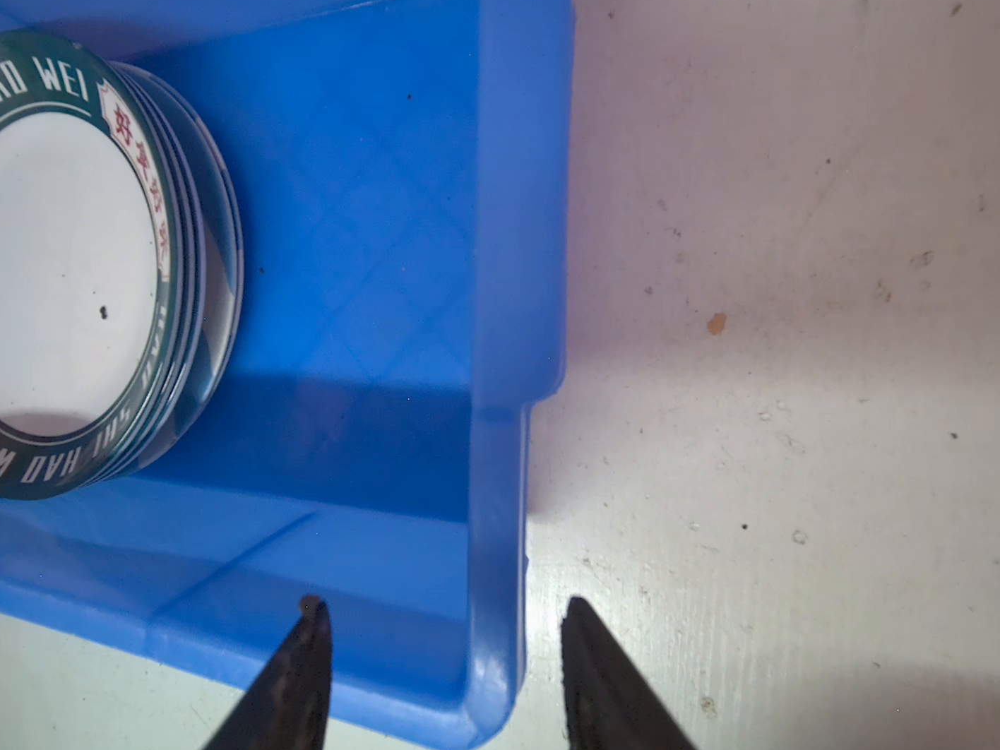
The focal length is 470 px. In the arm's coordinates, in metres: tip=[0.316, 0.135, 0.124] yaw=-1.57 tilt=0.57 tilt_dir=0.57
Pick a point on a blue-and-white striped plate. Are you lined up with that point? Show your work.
Blue-and-white striped plate: pixel (207, 227)
Where the gripper would land: (465, 587)
Error right in the image ≈ -0.132 m
Error up in the image ≈ 0.104 m
Image right, in the arm's axes = (cos(yaw), sin(yaw)) = (cos(-1.57), sin(-1.57)) = (0.001, -1.000)
Image up, in the arm's axes = (-sin(yaw), cos(yaw)) = (1.000, 0.001)
Move = error right × image right + error up × image up = -0.132 × (0.001, -1.000) + 0.104 × (1.000, 0.001) = (0.104, 0.132) m
Goal = tip + move = (0.316, 0.135) + (0.104, 0.132) = (0.420, 0.267) m
Distance to move = √(0.104² + 0.132²) = 0.168 m
Lined up (within 0.02 m)? 0.168 ≥ 0.02, so no
